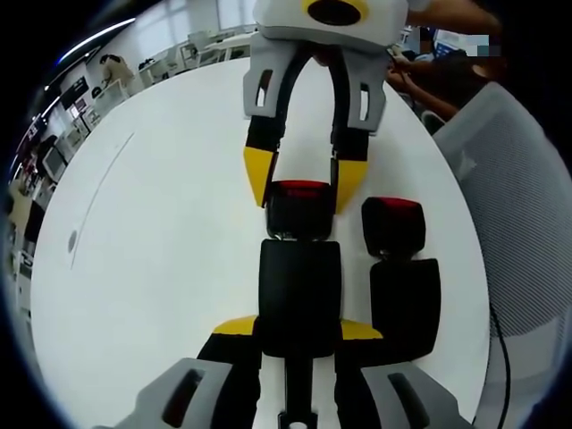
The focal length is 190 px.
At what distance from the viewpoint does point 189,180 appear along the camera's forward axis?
0.585 feet

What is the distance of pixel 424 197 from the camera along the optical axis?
17.7cm

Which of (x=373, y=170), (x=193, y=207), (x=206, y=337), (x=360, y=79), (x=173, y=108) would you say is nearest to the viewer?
(x=360, y=79)

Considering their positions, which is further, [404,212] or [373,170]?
[373,170]

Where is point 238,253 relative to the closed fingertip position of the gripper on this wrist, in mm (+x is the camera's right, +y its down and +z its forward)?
(-48, -39, 31)

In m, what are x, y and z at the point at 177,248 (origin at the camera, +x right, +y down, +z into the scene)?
(-0.103, 0.017, 0.147)

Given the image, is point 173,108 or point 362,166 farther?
point 173,108

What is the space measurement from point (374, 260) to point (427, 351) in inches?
3.57

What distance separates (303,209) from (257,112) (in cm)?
7.8

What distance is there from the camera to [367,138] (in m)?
0.12

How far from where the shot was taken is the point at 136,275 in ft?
0.44

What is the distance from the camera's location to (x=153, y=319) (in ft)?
0.39

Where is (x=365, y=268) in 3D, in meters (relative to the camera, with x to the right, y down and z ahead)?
(0.058, 0.032, 0.144)

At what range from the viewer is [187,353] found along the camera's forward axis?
0.361 ft

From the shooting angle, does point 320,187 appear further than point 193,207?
No

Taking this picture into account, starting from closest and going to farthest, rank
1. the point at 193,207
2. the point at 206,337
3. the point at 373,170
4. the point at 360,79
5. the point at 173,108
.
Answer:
the point at 360,79
the point at 206,337
the point at 193,207
the point at 373,170
the point at 173,108

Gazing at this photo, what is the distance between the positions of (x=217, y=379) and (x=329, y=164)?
196mm

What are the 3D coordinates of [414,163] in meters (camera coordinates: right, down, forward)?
(0.157, -0.085, 0.200)

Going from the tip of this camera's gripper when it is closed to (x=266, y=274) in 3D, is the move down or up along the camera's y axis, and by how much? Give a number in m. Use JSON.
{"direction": "up", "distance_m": 0.031}

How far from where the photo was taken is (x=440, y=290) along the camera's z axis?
0.342ft

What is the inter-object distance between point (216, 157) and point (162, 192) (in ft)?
0.24

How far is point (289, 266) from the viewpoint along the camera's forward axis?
0.368 ft

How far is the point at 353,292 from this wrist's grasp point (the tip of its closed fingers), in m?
0.05

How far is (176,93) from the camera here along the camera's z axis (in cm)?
29.6

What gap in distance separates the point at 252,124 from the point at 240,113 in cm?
15.6

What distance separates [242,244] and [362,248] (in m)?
0.10

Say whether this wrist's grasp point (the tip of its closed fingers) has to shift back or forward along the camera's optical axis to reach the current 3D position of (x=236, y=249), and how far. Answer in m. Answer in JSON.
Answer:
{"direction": "forward", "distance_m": 0.033}
